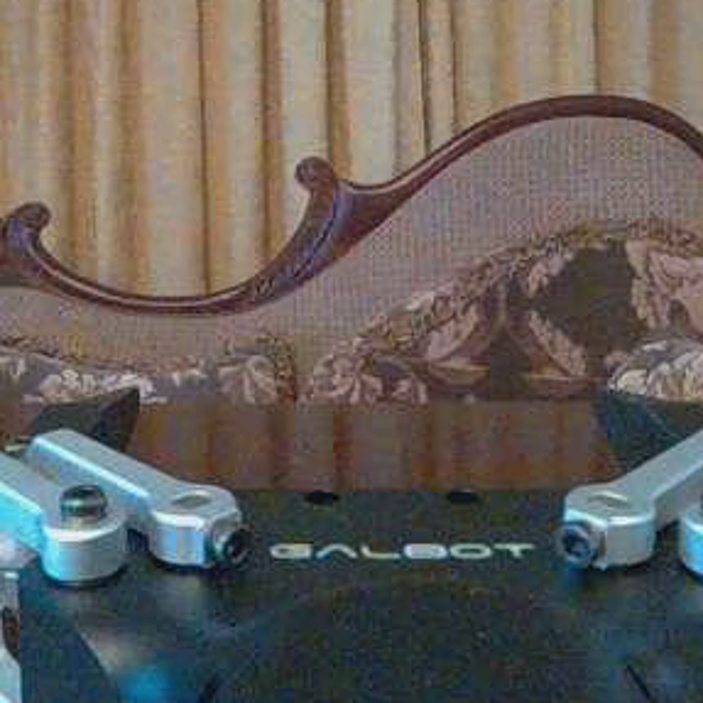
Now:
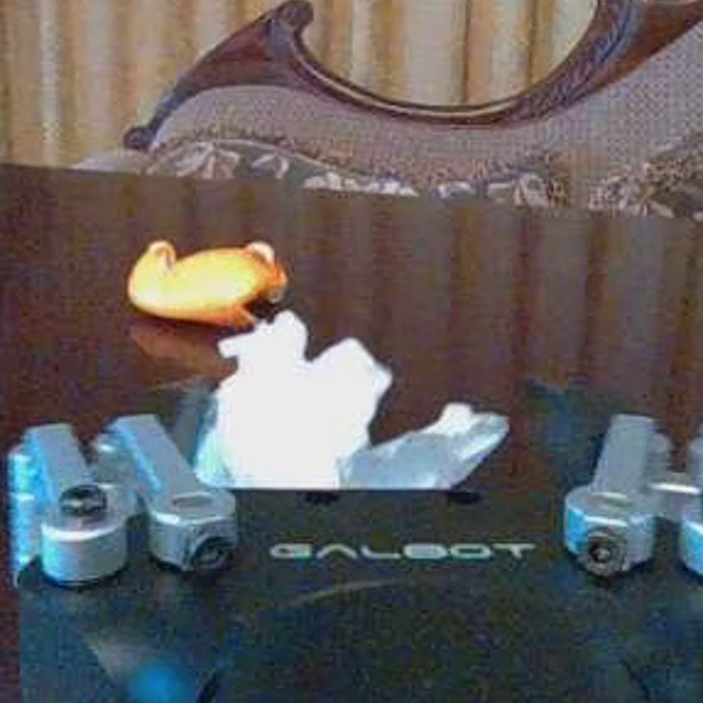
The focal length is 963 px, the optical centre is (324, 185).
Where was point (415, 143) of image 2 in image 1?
[152, 334]
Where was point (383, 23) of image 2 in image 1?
[126, 218]
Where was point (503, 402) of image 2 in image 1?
hidden
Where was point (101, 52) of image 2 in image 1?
out of view
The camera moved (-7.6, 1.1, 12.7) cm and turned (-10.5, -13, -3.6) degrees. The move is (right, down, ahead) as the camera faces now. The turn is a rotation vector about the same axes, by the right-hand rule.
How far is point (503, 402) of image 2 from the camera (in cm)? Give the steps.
Same point in image 1: hidden, so can't triangulate
Estimated depth ≈ 30.1 cm
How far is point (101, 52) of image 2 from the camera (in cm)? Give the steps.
Same point in image 1: out of view, so can't triangulate
Estimated depth ≈ 256.0 cm
